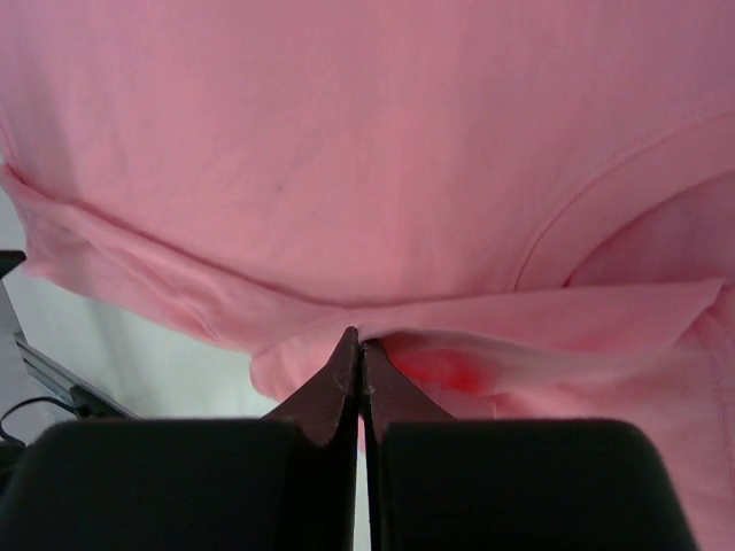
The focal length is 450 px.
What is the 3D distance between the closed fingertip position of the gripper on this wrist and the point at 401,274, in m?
0.057

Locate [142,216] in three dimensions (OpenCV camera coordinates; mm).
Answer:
(-158, -43, 318)

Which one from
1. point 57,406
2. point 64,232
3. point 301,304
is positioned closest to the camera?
point 301,304

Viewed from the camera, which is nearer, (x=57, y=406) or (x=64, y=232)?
(x=64, y=232)

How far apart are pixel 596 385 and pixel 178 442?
15.3 centimetres

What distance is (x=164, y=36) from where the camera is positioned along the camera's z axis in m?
0.242

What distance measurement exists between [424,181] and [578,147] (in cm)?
5.7

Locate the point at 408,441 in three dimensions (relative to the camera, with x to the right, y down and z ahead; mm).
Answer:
(3, 13, 36)

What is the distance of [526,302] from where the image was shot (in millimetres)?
159

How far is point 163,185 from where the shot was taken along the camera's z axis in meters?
0.290

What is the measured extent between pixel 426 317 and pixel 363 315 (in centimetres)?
3.8

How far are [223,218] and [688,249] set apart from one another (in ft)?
0.731

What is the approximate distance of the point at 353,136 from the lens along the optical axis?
7.44 inches

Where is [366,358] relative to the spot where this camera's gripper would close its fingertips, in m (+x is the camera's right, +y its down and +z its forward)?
(0.002, 0.000, -0.035)

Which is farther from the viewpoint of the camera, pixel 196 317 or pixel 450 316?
pixel 196 317

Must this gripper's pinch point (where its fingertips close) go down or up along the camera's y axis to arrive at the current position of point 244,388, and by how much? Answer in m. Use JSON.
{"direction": "down", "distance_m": 0.060}

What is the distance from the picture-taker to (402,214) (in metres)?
0.188

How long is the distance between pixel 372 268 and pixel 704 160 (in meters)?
0.127

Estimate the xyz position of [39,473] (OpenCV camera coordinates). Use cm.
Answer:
(-2.3, 1.4, 3.2)

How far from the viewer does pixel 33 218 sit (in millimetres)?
441

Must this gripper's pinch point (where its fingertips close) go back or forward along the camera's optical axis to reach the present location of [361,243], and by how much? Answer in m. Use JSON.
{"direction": "forward", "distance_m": 0.057}

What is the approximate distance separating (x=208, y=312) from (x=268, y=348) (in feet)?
0.184

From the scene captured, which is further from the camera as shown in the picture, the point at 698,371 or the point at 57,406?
the point at 57,406

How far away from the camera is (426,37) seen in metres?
0.158

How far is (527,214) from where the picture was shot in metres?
0.156

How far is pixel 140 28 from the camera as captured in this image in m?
0.251

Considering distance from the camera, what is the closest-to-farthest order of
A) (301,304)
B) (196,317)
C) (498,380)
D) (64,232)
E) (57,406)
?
1. (498,380)
2. (301,304)
3. (196,317)
4. (64,232)
5. (57,406)
